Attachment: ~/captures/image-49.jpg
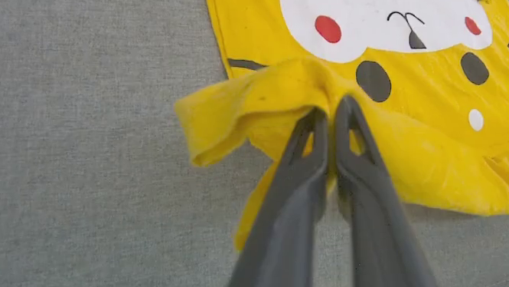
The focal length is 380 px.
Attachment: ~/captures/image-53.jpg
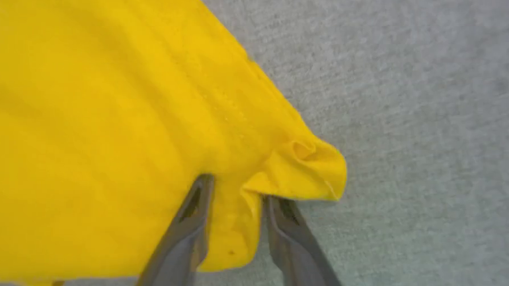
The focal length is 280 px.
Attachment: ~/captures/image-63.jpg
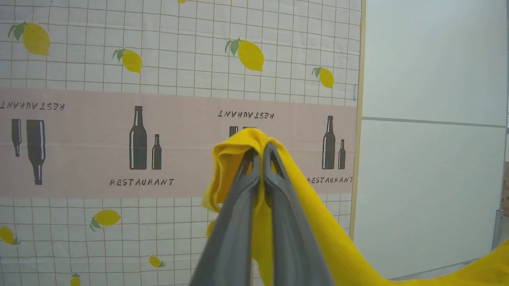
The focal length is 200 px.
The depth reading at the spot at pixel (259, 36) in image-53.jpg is 3.8 inches.
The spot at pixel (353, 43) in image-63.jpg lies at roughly 24.4 inches from the camera.
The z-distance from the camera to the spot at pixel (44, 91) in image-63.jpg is 17.7 inches.
